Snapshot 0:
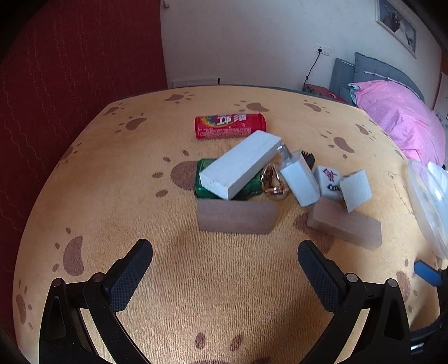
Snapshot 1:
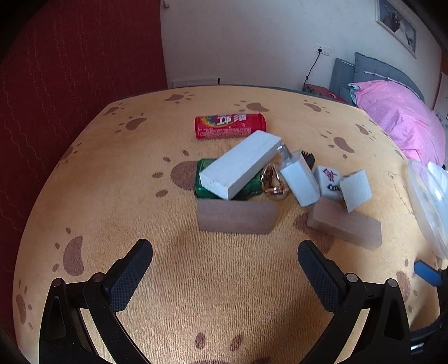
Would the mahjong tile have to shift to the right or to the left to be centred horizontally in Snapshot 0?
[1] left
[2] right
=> 1
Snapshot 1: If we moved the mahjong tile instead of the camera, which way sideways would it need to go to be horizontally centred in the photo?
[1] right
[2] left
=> 2
